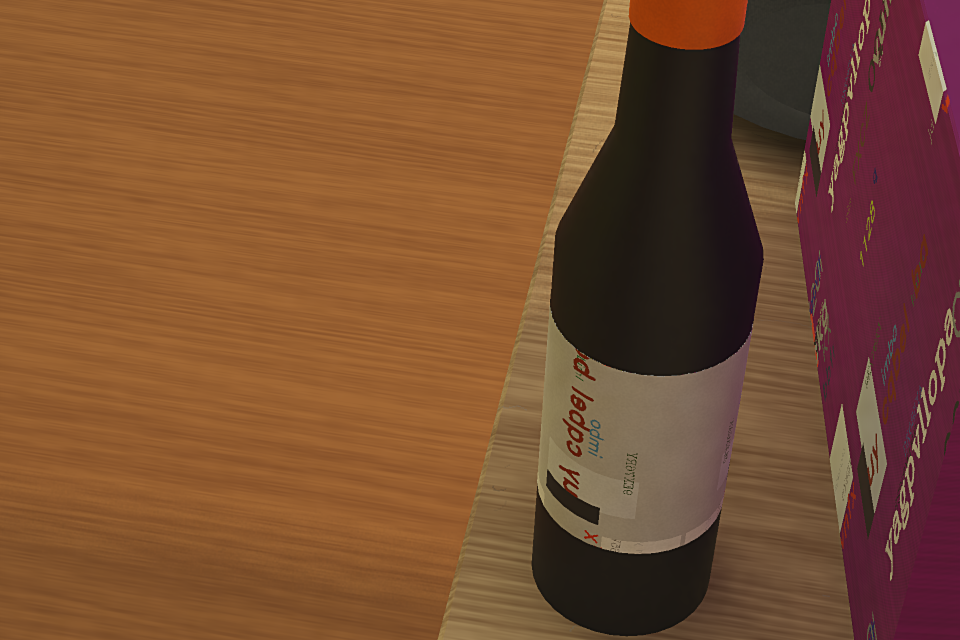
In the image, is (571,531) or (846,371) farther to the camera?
(846,371)

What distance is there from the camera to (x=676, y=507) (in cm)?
55.8

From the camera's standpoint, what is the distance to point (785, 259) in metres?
0.744

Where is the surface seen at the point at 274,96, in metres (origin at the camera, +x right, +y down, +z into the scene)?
(-0.230, -0.250, 2.056)

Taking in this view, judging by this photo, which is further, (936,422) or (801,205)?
(801,205)

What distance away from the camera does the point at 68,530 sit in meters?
1.560

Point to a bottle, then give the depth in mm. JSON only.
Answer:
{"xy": [649, 335], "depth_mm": 510}

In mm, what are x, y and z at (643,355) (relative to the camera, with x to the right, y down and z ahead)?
(46, 10, 515)

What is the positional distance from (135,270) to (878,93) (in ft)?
4.287

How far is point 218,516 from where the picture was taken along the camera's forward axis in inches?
62.10

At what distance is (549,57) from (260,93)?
339 mm

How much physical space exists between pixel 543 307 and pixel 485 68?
1.423 metres

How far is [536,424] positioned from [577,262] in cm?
16.5

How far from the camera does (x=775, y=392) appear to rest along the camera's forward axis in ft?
2.245

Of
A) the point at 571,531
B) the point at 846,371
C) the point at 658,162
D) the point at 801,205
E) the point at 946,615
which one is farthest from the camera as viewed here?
the point at 801,205

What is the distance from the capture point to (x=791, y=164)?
79.3 cm

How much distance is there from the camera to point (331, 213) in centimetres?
189.9

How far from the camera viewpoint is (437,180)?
1.948m
